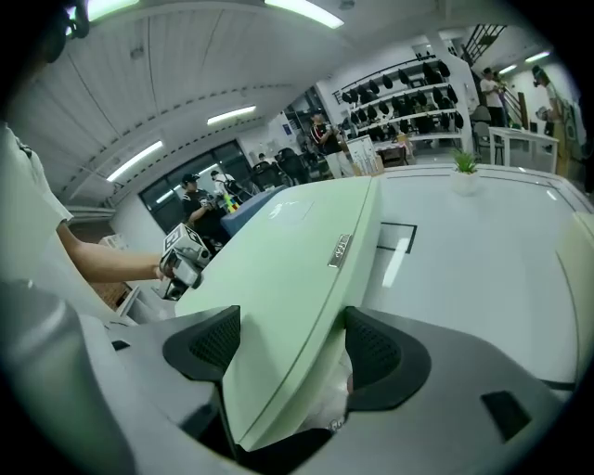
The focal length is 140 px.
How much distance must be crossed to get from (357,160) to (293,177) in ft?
6.229

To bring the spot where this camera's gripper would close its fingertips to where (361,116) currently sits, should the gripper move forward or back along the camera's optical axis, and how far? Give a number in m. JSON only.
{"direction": "forward", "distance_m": 1.918}

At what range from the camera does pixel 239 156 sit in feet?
13.762

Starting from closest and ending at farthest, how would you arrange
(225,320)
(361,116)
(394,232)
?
(225,320) → (394,232) → (361,116)

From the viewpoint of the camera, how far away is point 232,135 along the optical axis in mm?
3688

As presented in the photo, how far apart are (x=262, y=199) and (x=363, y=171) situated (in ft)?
3.644

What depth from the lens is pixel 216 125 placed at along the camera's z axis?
292.6cm

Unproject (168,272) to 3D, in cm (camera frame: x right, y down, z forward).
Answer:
(-25.0, 6.7, 21.9)

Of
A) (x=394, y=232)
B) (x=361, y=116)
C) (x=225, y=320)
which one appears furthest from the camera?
(x=361, y=116)

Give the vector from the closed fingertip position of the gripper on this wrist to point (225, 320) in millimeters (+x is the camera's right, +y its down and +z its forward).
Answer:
(-35, -3, -33)

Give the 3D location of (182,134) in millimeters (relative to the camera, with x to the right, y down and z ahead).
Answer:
(-2604, -2424, 2278)

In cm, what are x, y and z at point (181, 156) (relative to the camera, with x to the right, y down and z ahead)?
(-320.2, -232.6, 299.6)

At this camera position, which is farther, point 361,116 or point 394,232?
point 361,116

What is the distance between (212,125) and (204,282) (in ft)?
14.634

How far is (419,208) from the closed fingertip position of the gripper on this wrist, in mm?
303

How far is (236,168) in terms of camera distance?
4.231 meters

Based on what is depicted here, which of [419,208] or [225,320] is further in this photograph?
[419,208]

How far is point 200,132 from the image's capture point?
2.742m

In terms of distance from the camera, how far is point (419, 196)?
0.249 meters

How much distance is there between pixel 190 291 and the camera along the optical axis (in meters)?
0.178

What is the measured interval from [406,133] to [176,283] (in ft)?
10.688

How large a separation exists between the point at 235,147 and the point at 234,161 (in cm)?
52.7

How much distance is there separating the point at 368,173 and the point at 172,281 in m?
0.639

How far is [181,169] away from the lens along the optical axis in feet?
10.648

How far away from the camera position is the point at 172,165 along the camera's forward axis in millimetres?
2925

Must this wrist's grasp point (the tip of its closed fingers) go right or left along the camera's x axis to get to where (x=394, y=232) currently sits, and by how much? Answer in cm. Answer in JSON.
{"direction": "right", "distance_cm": 17.9}
